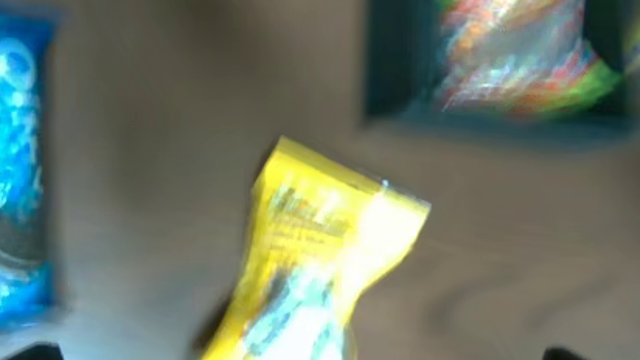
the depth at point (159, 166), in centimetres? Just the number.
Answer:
32.8
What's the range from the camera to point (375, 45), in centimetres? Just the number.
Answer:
37.7
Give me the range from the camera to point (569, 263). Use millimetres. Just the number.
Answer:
449
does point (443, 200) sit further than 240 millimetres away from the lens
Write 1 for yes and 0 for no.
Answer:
1
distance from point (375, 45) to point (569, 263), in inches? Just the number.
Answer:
10.1
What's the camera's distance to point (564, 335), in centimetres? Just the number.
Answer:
43.8
